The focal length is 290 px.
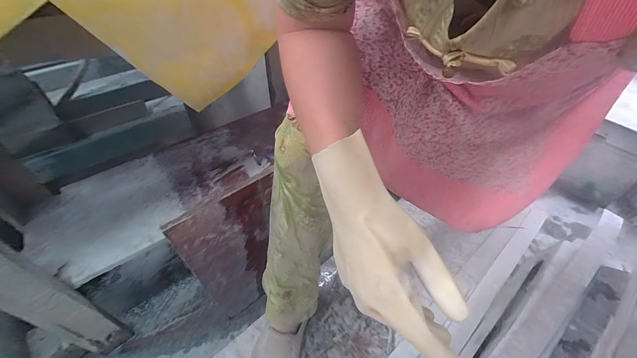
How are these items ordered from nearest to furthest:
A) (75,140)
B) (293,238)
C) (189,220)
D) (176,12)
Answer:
(293,238) → (176,12) → (189,220) → (75,140)

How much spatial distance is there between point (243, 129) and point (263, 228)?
1.092 feet

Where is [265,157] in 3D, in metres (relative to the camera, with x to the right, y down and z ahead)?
(-0.146, -0.060, 0.788)

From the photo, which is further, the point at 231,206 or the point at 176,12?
the point at 231,206

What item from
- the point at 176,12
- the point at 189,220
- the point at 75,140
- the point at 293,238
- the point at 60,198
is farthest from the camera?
the point at 75,140

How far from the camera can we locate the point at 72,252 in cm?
58.5

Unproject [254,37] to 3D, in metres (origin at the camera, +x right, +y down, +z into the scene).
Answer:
(-0.103, -0.227, 0.461)

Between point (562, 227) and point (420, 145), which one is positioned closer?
point (420, 145)

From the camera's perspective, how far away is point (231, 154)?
2.642 feet

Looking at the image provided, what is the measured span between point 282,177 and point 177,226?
0.991 ft

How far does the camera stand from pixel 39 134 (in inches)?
35.71

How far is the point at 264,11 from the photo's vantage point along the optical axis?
1.513 ft

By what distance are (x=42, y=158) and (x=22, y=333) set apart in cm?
50.9

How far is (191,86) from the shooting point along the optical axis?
44.3 centimetres

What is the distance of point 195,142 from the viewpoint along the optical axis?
0.82 m

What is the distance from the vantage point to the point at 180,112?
1.18 metres

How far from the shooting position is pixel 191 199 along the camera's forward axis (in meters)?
0.69

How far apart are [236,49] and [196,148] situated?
1.419 ft

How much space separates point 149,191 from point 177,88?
0.37m

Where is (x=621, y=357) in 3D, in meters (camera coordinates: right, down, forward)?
(0.405, 0.238, 0.384)

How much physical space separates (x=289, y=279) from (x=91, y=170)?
91.7 centimetres

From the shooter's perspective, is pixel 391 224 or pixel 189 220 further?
pixel 189 220

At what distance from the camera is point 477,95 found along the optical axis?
37.8 centimetres
